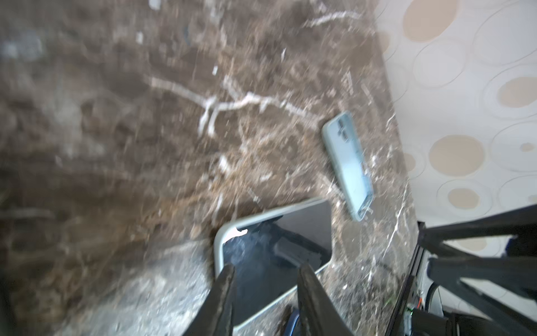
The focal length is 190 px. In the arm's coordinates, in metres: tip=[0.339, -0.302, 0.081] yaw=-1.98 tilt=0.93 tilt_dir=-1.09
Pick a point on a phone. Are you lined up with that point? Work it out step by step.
Phone: pixel (267, 243)
Where the gripper would land if lowered straight down: (211, 255)
Offset right in the picture ≈ 0.049 m
Offset up in the picture ≈ 0.004 m
Picture right, in the arm's axes = (cos(yaw), sin(yaw)) = (cos(-1.98), sin(-1.98)) = (-0.398, -0.917)
Picture up, in the arm's axes = (-sin(yaw), cos(yaw)) = (0.917, -0.398)
Move = offset right × picture right + offset up × picture up = 0.049 × (-0.398, -0.917) + 0.004 × (0.917, -0.398) = (-0.016, -0.047) m
Goal = tip + move = (0.339, -0.302) + (-0.016, -0.047) = (0.323, -0.349) m
Length of the move = √((-0.016)² + (-0.047)²) = 0.050 m
Lined up (within 0.02 m)? 0.050 ≥ 0.02, so no
